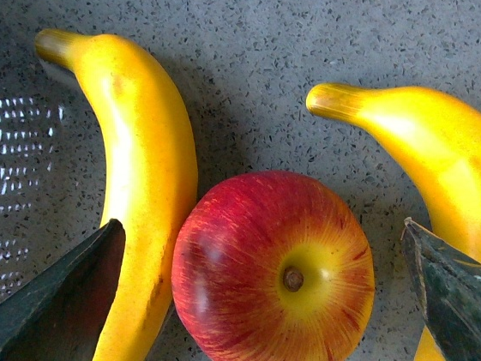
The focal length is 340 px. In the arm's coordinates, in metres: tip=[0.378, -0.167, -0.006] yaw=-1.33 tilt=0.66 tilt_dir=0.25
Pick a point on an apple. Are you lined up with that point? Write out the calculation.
Apple: at (273, 267)
Going straight down, the gripper lands at: (258, 231)
Error right in the image ≈ 0.005 m
Error up in the image ≈ -0.010 m
Image right, in the arm's axes = (cos(yaw), sin(yaw)) = (cos(-1.33), sin(-1.33)) = (0.238, -0.971)
Image up, in the arm's axes = (-sin(yaw), cos(yaw)) = (0.971, 0.238)
Move = error right × image right + error up × image up = 0.005 × (0.238, -0.971) + (-0.010) × (0.971, 0.238) = (-0.009, -0.007) m
Goal = tip + move = (0.378, -0.167) + (-0.009, -0.007) = (0.369, -0.174) m
Distance to move = √((-0.009)² + (-0.007)²) = 0.011 m
Lined up (within 0.02 m)? 0.011 < 0.02, so yes
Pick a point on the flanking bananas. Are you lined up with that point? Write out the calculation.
Flanking bananas: at (140, 165)
Going straight down, the gripper lands at: (258, 231)
Error right in the image ≈ -0.047 m
Error up in the image ≈ 0.024 m
Image right, in the arm's axes = (cos(yaw), sin(yaw)) = (cos(-1.33), sin(-1.33)) = (0.238, -0.971)
Image up, in the arm's axes = (-sin(yaw), cos(yaw)) = (0.971, 0.238)
Move = error right × image right + error up × image up = -0.047 × (0.238, -0.971) + 0.024 × (0.971, 0.238) = (0.012, 0.051) m
Goal = tip + move = (0.378, -0.167) + (0.012, 0.051) = (0.390, -0.116) m
Distance to move = √(0.012² + 0.051²) = 0.052 m
Lined up (within 0.02 m)? 0.052 ≥ 0.02, so no
